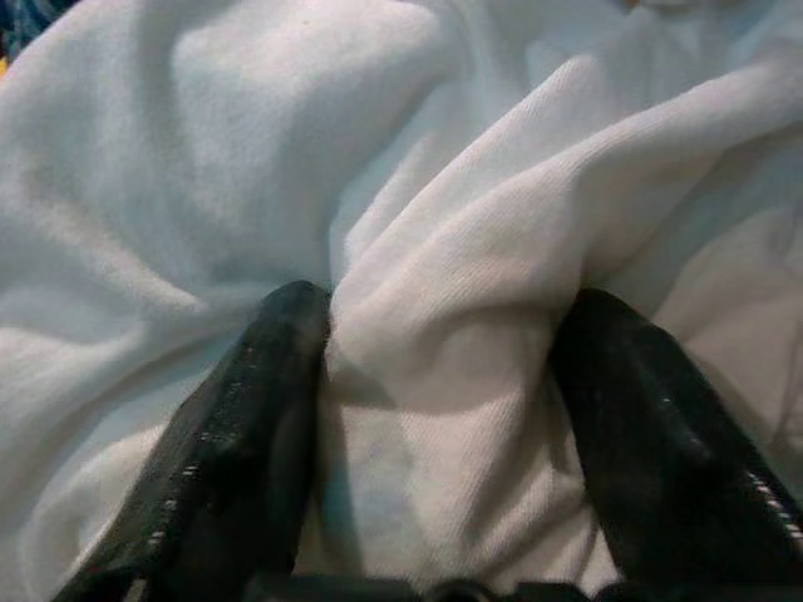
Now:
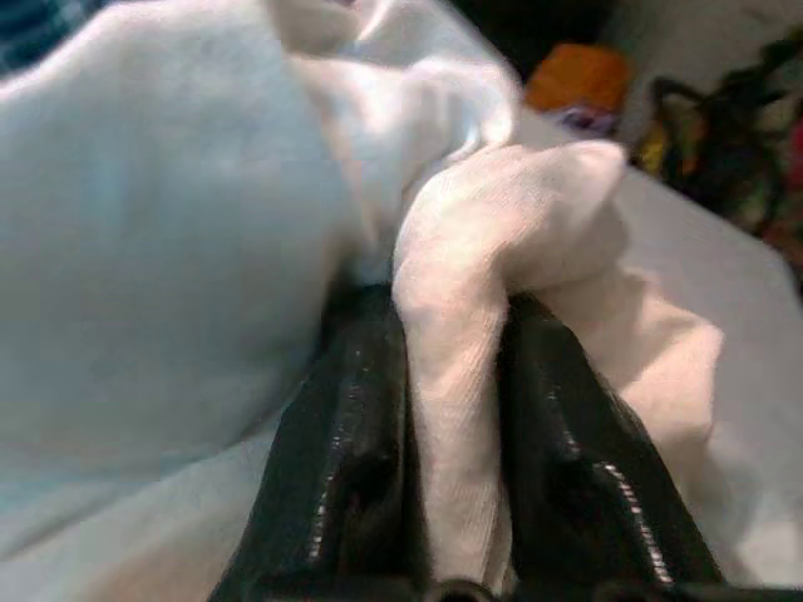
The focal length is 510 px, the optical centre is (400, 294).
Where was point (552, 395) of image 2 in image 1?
on the gripper
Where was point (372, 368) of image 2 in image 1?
on the gripper
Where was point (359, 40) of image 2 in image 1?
out of view
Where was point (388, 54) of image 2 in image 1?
out of view
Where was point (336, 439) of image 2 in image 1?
on the gripper
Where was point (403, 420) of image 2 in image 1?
on the gripper
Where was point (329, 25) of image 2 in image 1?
out of view
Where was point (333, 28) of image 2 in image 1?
out of view
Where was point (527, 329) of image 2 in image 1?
on the gripper
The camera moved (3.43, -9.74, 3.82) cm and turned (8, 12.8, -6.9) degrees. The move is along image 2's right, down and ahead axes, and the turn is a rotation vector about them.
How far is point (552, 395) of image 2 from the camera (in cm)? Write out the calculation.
In image 1: it moves with the camera, so can't triangulate
Estimated depth ~ 6.1 cm
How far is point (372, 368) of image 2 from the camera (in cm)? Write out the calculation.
In image 1: it moves with the camera, so can't triangulate
Estimated depth ~ 6.5 cm
